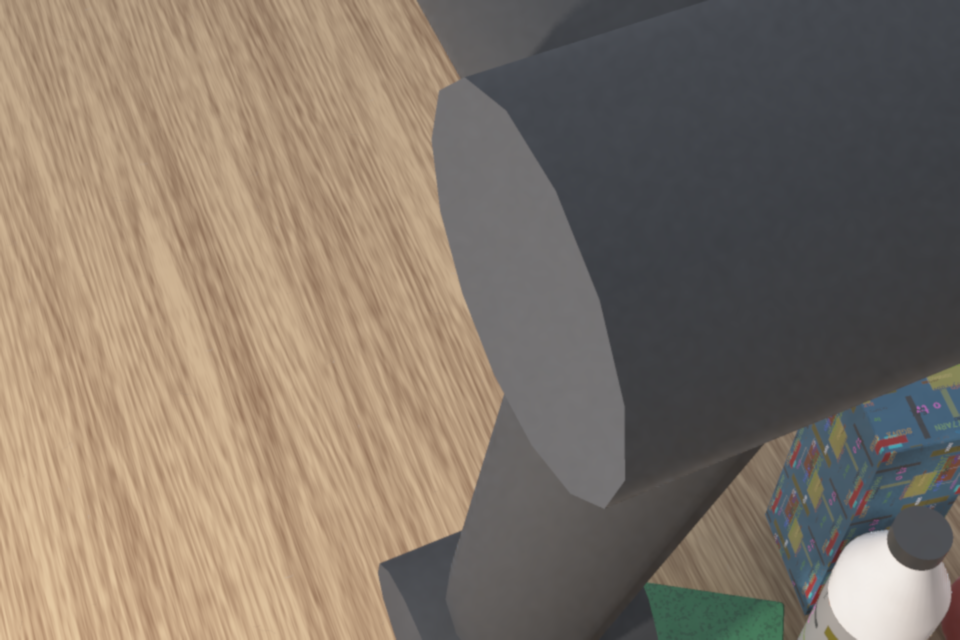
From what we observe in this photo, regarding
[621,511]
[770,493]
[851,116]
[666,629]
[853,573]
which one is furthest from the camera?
[770,493]

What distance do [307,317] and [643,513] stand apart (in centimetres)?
65.3

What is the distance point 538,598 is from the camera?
504 millimetres

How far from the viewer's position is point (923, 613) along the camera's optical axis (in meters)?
0.740

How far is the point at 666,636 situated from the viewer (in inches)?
33.71

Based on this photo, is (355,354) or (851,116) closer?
(851,116)

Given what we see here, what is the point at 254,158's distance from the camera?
3.647ft

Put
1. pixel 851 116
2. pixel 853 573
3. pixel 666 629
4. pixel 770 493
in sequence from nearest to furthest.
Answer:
pixel 851 116
pixel 853 573
pixel 666 629
pixel 770 493

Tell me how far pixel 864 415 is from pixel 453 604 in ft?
0.850

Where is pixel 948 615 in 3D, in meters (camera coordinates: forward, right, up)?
(0.860, 0.284, -0.179)

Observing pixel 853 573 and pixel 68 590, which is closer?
pixel 853 573

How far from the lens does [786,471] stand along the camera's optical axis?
2.891 feet

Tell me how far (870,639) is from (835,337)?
0.527m

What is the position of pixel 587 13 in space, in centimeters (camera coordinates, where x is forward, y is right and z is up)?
(31.9, 2.4, 6.9)

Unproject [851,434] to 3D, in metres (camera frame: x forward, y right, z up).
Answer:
(0.768, 0.201, -0.062)

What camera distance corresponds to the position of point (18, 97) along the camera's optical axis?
114.6cm

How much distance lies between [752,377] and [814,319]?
1.6 centimetres

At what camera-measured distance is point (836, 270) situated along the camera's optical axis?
27.2 centimetres

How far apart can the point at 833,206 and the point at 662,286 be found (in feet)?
0.124

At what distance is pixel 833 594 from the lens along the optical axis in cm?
77.0

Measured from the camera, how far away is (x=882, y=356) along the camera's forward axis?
28.9cm

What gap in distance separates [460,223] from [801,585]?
0.630 metres

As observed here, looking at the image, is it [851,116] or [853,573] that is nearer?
[851,116]
